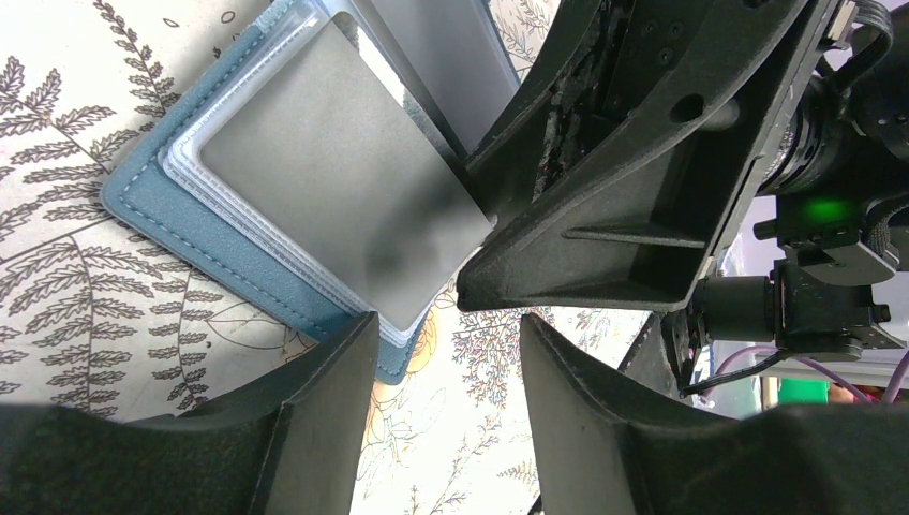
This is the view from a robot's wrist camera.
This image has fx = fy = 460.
Measured left/right from the fingertips, the blue card holder at pixel (143, 197) sits 6.8 centimeters left.
The arm's lateral step to align the jaws with the grey leaf at pixel (77, 326) is 7.9 centimeters left.
